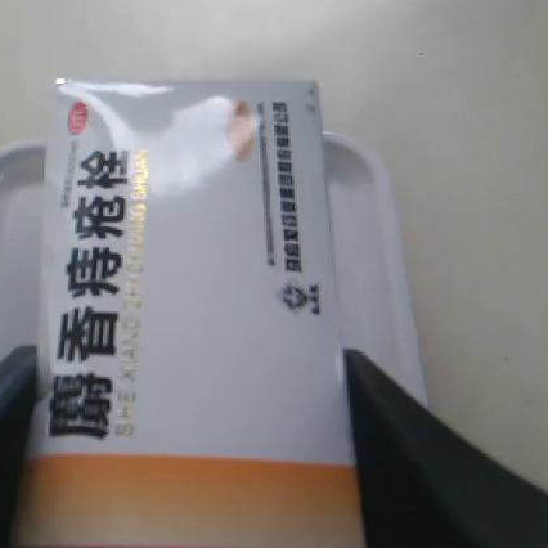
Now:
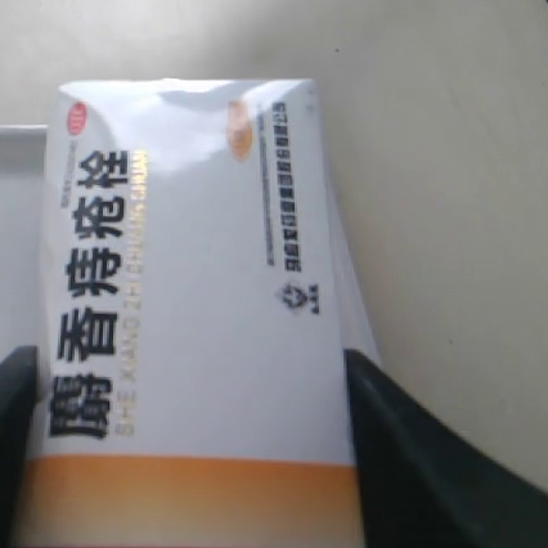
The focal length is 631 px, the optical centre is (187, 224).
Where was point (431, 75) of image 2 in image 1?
[523, 79]
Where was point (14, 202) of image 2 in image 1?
hidden
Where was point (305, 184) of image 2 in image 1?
moved
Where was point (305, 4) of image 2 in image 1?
[392, 5]
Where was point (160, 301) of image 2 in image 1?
moved
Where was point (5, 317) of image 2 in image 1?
hidden
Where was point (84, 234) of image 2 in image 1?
moved
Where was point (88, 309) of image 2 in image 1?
moved
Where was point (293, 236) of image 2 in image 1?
moved
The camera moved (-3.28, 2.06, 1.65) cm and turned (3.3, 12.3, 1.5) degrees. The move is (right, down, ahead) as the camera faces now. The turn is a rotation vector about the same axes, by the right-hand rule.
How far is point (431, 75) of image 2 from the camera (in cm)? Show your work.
Match in image 1: (523, 79)
Lens distortion: small
Corrected for the turn = (523, 79) rotated by (-3.3, -12.3, -1.5) degrees = (359, 121)
Disparity in x = 359 - 431 = -72 px
Pixels from centre = 359 - 187 = 172 px
Depth = (focal length * move right - pixels from centre * move ahead) / disparity = (631 * (-3.28) - 172 * 1.65) / (-72) = (-2069.68 - 283.8) / (-72) = -2353.48 / (-72) = 32.7 cm
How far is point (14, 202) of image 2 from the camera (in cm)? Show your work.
Match in image 1: hidden, so can't triangulate
Depth ≈ 26.0 cm
